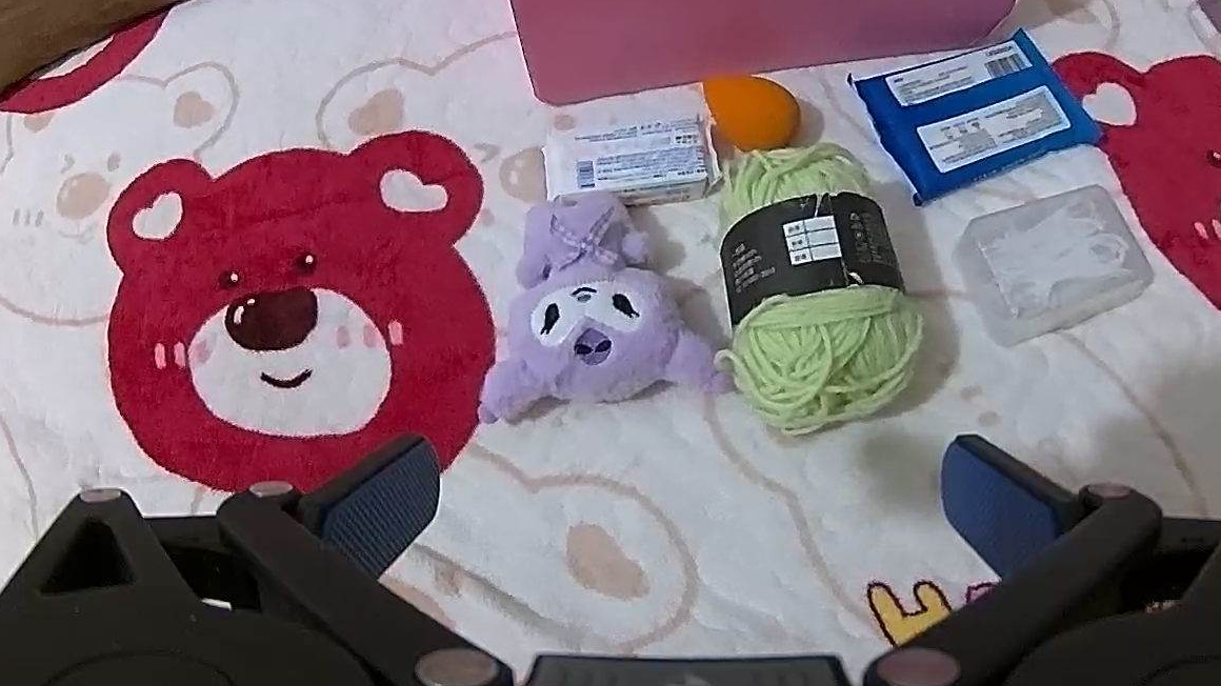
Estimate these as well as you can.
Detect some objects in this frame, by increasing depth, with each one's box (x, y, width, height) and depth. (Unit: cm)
- green yarn skein: [718, 143, 205, 292]; 28.7 cm
- purple plush toy: [480, 196, 252, 227]; 32.6 cm
- clear plastic box: [956, 186, 198, 160]; 34.3 cm
- orange egg-shaped object: [702, 77, 99, 75]; 38.6 cm
- white tissue pack: [543, 117, 173, 87]; 38.6 cm
- blue wipes package: [850, 31, 251, 173]; 40.0 cm

